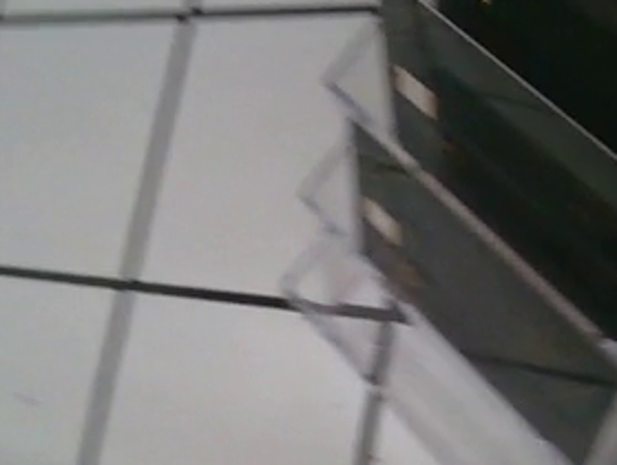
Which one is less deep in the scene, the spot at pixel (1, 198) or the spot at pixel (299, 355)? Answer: spot at pixel (299, 355)
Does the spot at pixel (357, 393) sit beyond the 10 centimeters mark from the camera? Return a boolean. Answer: true
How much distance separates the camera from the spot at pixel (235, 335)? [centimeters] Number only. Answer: 28.2
